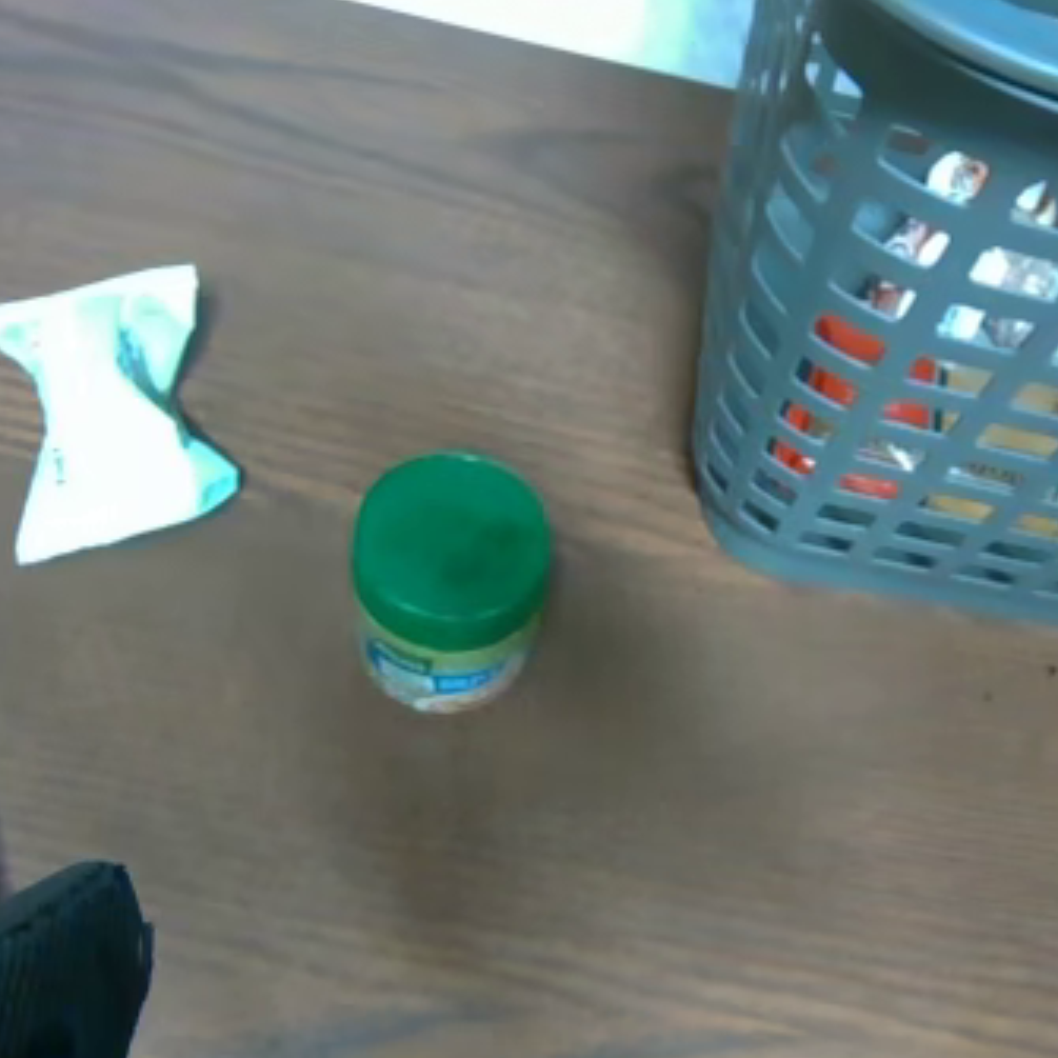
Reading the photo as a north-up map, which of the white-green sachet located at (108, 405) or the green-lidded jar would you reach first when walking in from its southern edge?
the green-lidded jar

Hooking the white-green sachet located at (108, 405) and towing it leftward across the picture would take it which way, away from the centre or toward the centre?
away from the centre

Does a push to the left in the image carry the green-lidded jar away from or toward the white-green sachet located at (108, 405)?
toward

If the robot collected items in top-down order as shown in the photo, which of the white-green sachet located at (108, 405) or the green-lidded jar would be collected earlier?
the white-green sachet

